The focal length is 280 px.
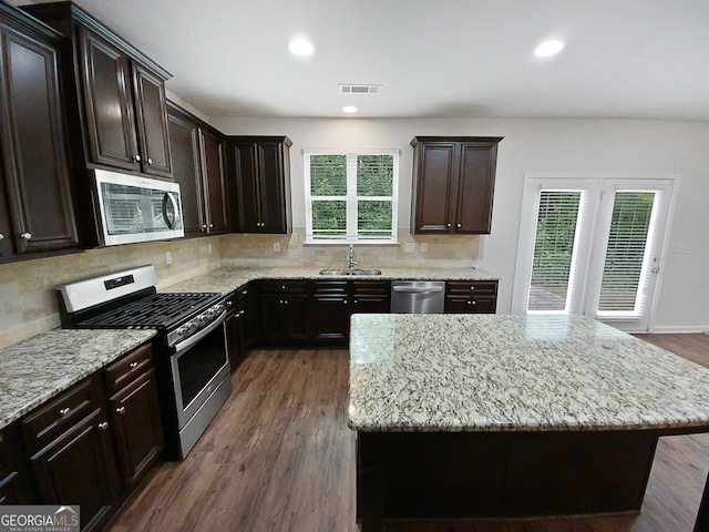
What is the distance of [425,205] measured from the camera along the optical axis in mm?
3377

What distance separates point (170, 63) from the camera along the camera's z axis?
7.45 ft

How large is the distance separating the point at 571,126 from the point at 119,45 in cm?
451

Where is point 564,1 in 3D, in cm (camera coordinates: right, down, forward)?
(117, -147, 157)

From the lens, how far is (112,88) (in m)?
1.65

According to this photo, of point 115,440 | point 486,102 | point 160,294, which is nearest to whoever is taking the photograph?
point 115,440

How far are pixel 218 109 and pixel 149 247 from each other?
183cm

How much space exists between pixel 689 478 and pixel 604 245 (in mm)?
2814

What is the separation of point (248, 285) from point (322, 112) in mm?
2208

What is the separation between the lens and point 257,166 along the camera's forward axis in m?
3.31

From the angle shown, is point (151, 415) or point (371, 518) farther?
point (151, 415)

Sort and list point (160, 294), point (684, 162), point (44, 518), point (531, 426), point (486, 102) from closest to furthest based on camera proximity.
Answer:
point (531, 426) → point (44, 518) → point (160, 294) → point (486, 102) → point (684, 162)

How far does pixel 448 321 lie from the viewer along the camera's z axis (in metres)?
1.89

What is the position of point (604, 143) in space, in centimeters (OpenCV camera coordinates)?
(314, -154, 354)

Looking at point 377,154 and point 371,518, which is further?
point 377,154

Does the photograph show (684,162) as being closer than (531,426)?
No

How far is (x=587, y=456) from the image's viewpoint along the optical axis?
4.35 feet

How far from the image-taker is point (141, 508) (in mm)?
1565

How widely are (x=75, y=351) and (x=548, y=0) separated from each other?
3.12 m

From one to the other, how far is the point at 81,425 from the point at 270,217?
2.52 metres

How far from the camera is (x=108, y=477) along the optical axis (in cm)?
141

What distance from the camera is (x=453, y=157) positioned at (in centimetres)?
326

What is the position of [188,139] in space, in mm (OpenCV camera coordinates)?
(-1558, -1193, 2650)
